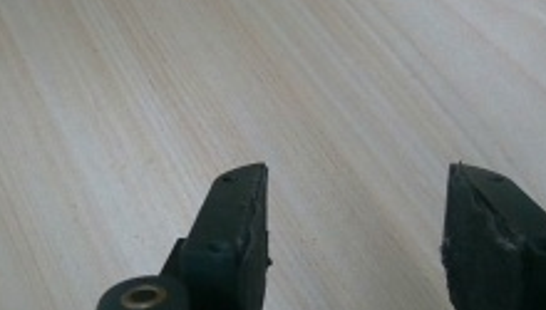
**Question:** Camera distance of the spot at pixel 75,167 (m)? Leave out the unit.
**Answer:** 0.201

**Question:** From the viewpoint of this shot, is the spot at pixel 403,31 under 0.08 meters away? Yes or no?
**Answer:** no

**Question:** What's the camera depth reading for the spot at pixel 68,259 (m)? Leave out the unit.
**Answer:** 0.190

